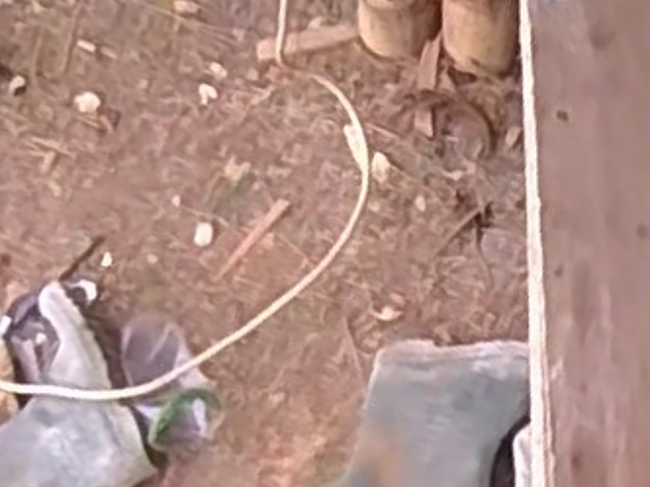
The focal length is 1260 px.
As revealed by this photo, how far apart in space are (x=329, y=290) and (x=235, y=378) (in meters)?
0.15

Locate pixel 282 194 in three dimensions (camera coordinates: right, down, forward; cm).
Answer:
(-5.4, -6.3, 163.4)

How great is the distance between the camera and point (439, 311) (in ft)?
5.03

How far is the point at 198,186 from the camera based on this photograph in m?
1.67

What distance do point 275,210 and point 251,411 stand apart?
0.865 ft

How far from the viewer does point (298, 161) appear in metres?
1.65

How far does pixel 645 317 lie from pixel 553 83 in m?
0.14

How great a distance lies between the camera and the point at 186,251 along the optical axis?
1.64 metres

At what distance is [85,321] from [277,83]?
0.41 meters

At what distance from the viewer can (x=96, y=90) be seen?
1.73 m

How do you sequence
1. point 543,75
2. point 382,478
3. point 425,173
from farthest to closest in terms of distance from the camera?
point 425,173 → point 382,478 → point 543,75

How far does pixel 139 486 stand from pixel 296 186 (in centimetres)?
41.7

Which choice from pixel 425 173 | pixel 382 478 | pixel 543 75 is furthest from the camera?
pixel 425 173

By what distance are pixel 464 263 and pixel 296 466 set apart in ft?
1.03

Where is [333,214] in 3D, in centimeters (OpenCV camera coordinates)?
(1.1, -3.7, 159.6)

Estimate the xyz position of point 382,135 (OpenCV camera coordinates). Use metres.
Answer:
(0.074, -0.139, 1.620)

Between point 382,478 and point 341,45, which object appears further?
point 341,45

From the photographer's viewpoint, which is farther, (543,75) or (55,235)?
(55,235)

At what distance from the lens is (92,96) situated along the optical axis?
1.72 m

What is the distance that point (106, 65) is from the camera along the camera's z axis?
5.718 ft

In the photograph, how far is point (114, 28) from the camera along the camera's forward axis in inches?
69.22

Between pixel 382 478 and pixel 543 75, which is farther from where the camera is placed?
pixel 382 478

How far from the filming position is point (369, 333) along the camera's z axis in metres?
1.54
